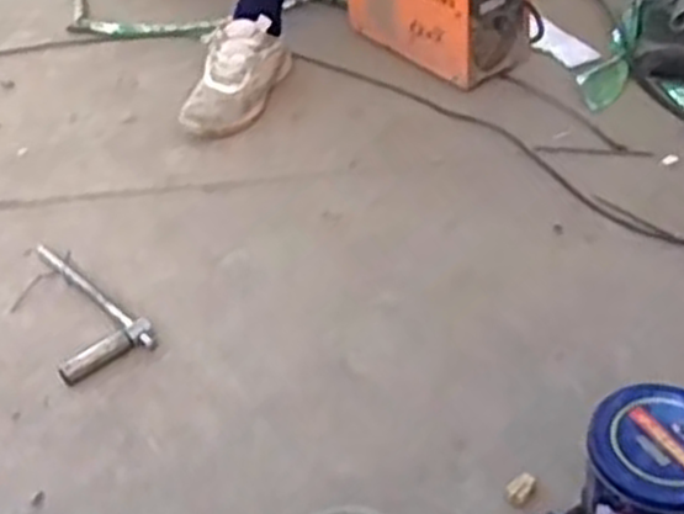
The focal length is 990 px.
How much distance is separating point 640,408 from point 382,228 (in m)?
0.42

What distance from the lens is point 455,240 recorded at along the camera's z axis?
117.6 centimetres

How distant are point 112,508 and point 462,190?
56.8 cm

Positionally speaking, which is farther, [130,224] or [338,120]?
[338,120]

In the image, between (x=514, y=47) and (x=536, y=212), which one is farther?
(x=514, y=47)

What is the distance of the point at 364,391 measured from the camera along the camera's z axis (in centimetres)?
106.7

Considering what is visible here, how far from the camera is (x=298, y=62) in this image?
1.50 meters

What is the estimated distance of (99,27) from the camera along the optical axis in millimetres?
1596

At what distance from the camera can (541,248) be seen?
1.17m

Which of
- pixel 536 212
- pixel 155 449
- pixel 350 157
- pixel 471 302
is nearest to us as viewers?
pixel 155 449

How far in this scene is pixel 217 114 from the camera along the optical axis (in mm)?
1341

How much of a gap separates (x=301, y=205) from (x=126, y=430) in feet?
1.23

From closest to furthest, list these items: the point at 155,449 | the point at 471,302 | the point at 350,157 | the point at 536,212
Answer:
the point at 155,449 → the point at 471,302 → the point at 536,212 → the point at 350,157

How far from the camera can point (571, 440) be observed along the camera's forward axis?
95.1 centimetres

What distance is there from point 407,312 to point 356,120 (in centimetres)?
35.7

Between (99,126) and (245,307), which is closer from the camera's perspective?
(245,307)

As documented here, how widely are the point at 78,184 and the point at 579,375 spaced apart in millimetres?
693

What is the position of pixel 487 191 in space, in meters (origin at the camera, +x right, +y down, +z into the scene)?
(0.183, -0.083, 1.239)

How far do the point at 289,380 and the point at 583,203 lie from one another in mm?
431

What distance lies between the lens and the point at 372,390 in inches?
42.00

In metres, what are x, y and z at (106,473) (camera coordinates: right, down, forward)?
(-0.225, 0.205, 0.967)

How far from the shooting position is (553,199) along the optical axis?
48.06 inches

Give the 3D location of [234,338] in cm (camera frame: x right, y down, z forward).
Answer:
(-11.7, 8.8, 109.4)
